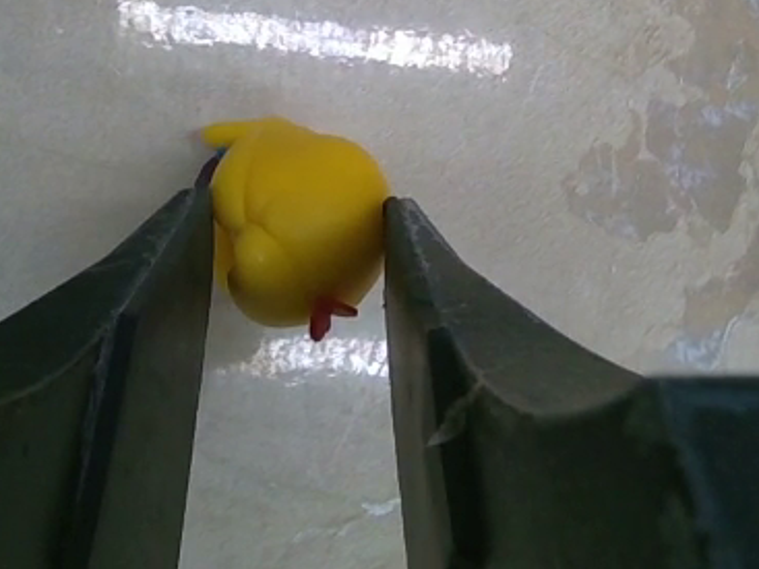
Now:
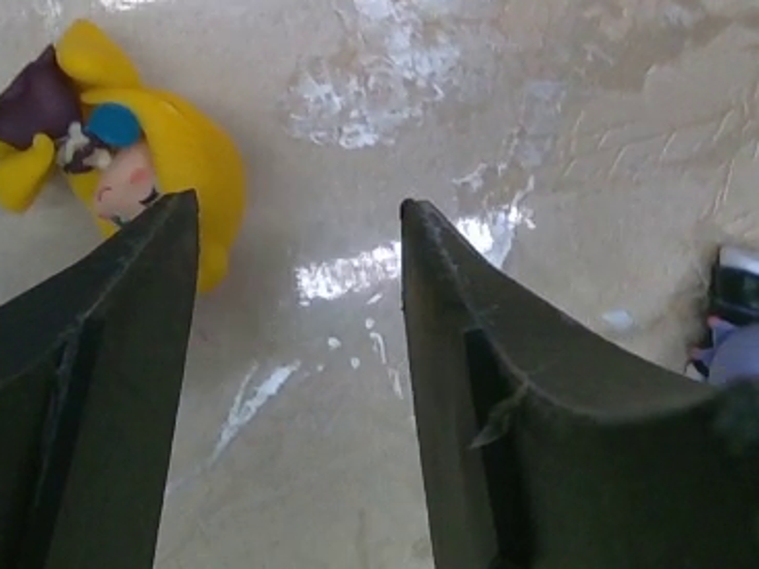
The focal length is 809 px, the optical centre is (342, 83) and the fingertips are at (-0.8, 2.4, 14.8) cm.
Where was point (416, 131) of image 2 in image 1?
[668, 234]
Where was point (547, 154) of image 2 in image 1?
out of view
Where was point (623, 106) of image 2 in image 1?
out of view
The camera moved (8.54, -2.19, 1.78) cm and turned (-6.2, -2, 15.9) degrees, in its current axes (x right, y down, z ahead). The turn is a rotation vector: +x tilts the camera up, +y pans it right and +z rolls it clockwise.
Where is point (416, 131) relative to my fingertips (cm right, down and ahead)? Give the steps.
Same point in image 1: (668, 234)
Lens distortion: small
Without the rotation = (668, 234) rotated by (6.2, 2, -15.9) degrees = (715, 48)
Parallax in x = 715 - 416 = 299 px
Pixels from centre = 715 - 342 = 373 px
Depth = (focal length * move right - pixels from centre * move ahead) / parallax = (809 * 8.54 - 373 * 1.78) / 299 = (6908.86 - 663.94) / 299 = 6244.92 / 299 = 20.9 cm
Right of the camera = (x - centre x) * depth / focal length = (416 - 342) * 20.9 / 809 = 1.9 cm
Down from the camera = (y - centre y) * depth / focal length = (131 - 83) * 20.9 / 809 = 1.2 cm
From the fingertips = (right, down, depth) - fingertips = (1.9, 1.2, 20.9) - (-0.8, 2.4, 14.8) = (2.7, -1.2, 6.1) cm
Between the fingers? no
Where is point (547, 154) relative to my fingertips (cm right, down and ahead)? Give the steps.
Same point in image 1: out of view, so can't triangulate
Estimated depth ~ 21.6 cm
Right of the camera = (x - centre x) * depth / focal length = (547 - 342) * 21.6 / 809 = 5.5 cm
Down from the camera = (y - centre y) * depth / focal length = (154 - 83) * 21.6 / 809 = 1.9 cm
From the fingertips = (right, down, depth) - fingertips = (5.5, 1.9, 21.6) - (-0.8, 2.4, 14.8) = (6.3, -0.5, 6.8) cm
Between the fingers? no
